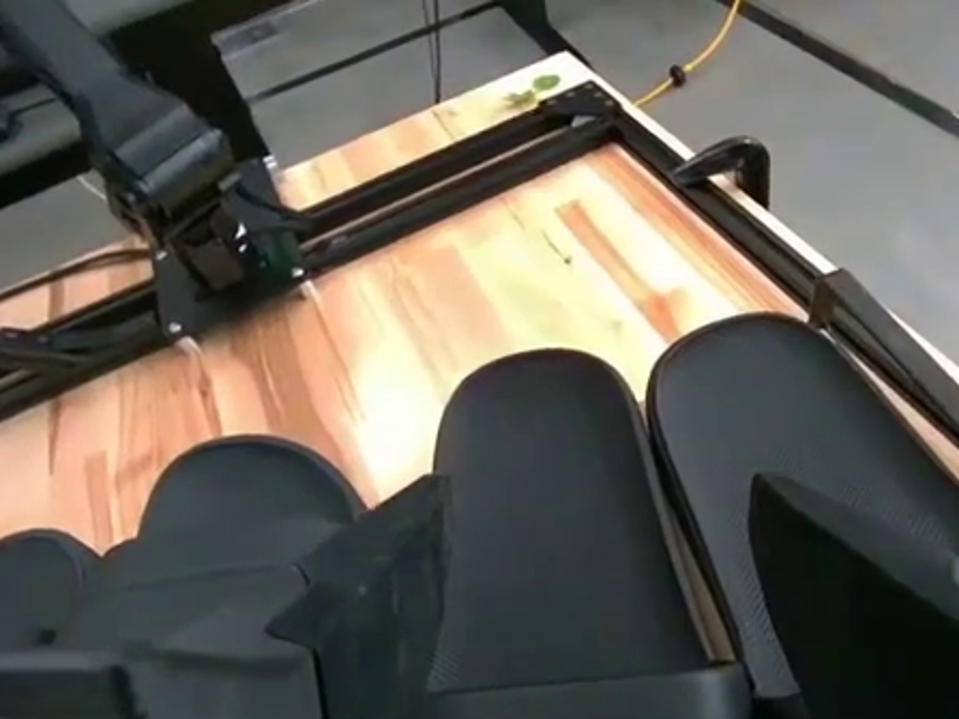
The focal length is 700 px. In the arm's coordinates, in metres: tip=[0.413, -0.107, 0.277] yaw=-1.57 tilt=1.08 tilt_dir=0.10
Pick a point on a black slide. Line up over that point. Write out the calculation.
Black slide: at (552, 464)
Spot straight below the gripper: (644, 667)
Error right in the picture ≈ -0.025 m
Error up in the picture ≈ 0.076 m
Picture right, in the arm's axes = (cos(yaw), sin(yaw)) = (cos(-1.57), sin(-1.57)) = (0.001, -1.000)
Picture up, in the arm's axes = (-sin(yaw), cos(yaw)) = (1.000, 0.001)
Move = error right * picture right + error up * picture up = -0.025 * (0.001, -1.000) + 0.076 * (1.000, 0.001) = (0.076, 0.025) m
Goal = tip + move = (0.413, -0.107) + (0.076, 0.025) = (0.489, -0.082) m
Length of the move = sqrt(0.076^2 + 0.025^2) = 0.080 m
Lined up before moving (within 0.02 m)? 0.080 >= 0.02, so no
